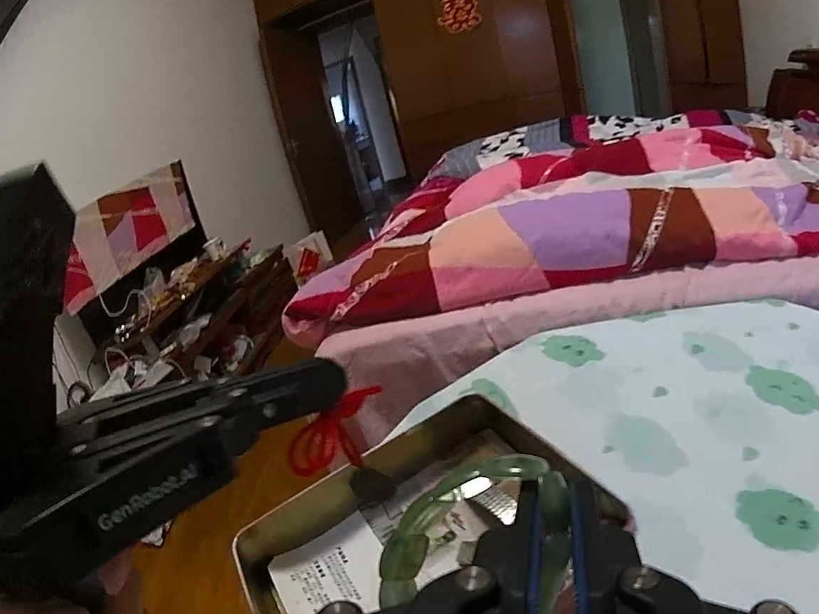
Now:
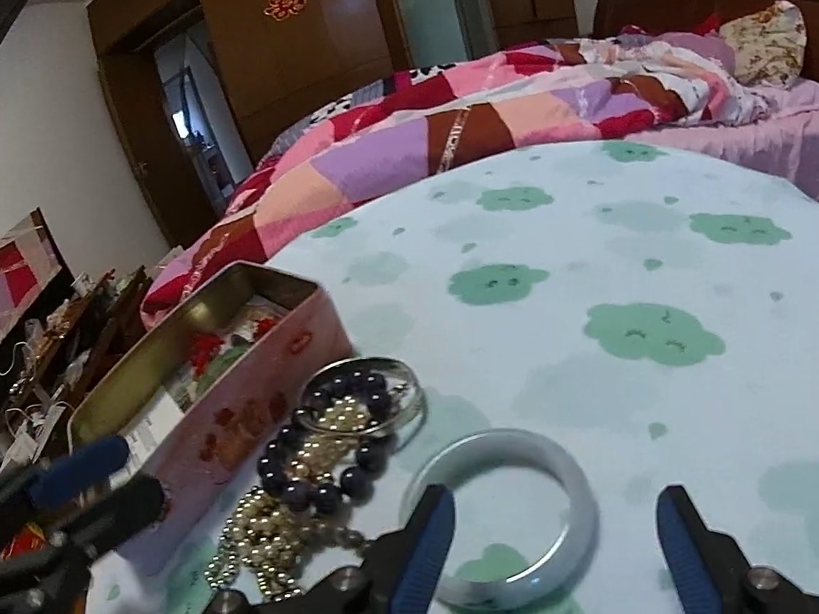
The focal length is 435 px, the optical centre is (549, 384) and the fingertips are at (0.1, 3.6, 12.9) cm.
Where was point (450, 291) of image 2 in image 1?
[739, 516]
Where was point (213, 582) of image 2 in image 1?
out of view
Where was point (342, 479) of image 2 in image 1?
out of view
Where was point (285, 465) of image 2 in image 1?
out of view
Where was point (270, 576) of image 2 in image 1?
out of view
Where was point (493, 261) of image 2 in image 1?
[778, 485]
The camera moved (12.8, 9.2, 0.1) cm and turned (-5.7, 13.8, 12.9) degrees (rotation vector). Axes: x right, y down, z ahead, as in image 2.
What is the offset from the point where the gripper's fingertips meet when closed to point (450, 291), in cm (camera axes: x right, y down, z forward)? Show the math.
Same point in image 1: (739, 516)
Lens distortion: too large to triangulate
Estimated depth ≈ 26.2 cm
Right of the camera ≈ -6.2 cm
Down from the camera ≈ -5.8 cm
Offset = (right, down, depth) - fingertips = (-6.2, -5.8, 26.2) - (0.1, 3.6, 12.9) = (-6.3, -9.4, 13.3) cm
Between the fingers? no
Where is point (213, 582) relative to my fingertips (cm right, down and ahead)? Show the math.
Same point in image 1: out of view, so can't triangulate
Estimated depth ≈ 14.0 cm
Right of the camera ≈ -15.5 cm
Down from the camera ≈ 9.1 cm
Offset = (right, down, depth) - fingertips = (-15.5, 9.1, 14.0) - (0.1, 3.6, 12.9) = (-15.6, 5.5, 1.1) cm
Between the fingers? no
